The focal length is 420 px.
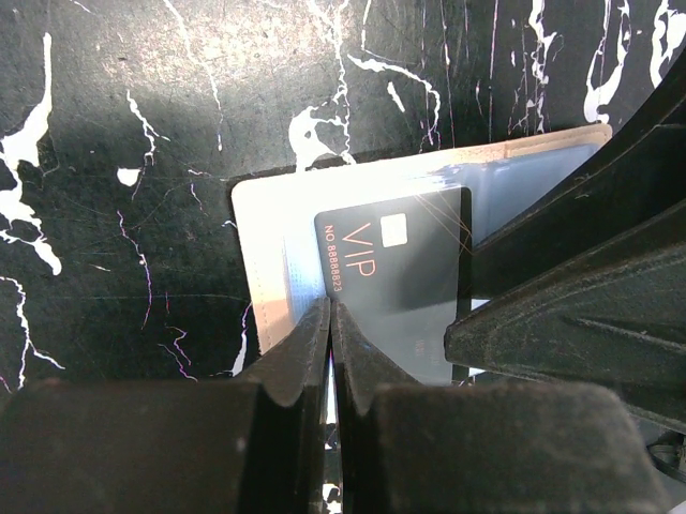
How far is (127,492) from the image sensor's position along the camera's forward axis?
0.094 ft

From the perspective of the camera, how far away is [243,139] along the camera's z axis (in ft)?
0.43

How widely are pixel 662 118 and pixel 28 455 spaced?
6.17 inches

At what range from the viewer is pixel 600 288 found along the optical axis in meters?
0.10

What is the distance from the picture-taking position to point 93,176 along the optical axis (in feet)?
0.39

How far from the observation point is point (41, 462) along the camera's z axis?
0.03 meters

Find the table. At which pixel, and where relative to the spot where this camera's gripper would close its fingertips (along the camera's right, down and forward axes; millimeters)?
(129, 129), offset (-57, -56, -30)

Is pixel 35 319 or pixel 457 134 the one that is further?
pixel 457 134

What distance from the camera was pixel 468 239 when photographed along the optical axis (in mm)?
158

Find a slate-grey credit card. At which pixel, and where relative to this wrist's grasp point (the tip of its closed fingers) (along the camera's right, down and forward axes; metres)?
(397,273), offset (0.025, -0.013, 0.005)

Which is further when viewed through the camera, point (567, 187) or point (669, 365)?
point (567, 187)

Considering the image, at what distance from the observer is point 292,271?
148 mm

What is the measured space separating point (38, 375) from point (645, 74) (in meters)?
0.27

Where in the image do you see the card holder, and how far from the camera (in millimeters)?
(268, 246), 143 millimeters

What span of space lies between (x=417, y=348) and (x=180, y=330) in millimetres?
90

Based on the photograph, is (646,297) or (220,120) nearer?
(646,297)

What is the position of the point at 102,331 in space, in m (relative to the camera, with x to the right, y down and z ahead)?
(-0.074, 0.023, 0.133)

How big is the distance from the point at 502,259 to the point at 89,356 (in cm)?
14.4

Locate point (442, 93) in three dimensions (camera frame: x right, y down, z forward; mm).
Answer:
(39, -61, 152)

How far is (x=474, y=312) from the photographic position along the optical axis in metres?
0.13
